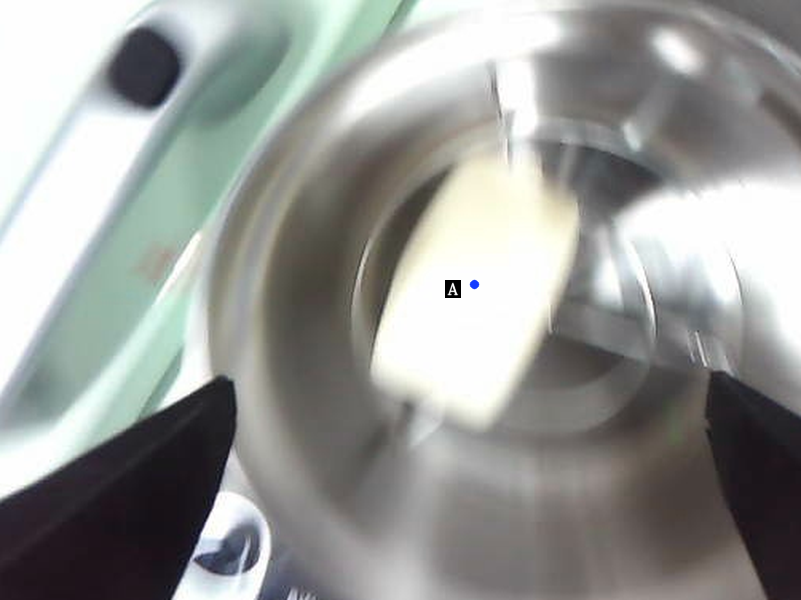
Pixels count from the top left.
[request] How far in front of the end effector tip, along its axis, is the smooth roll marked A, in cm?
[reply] 5.2 centimetres
